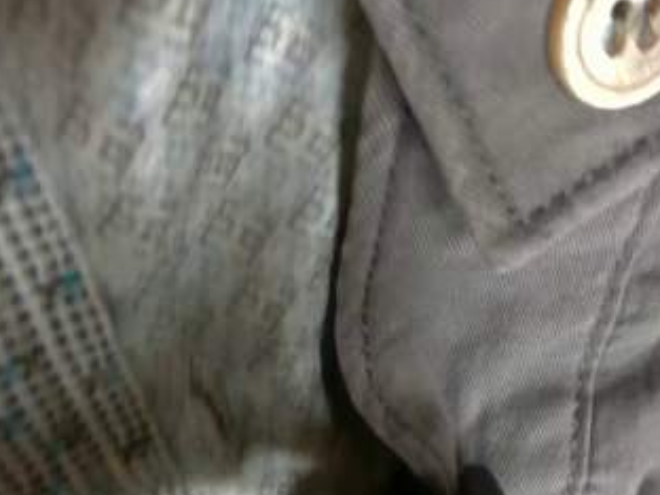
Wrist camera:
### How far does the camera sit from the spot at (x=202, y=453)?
75mm

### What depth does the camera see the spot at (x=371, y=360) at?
75mm

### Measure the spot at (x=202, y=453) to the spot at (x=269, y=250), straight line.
24mm

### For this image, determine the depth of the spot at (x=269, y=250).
67mm

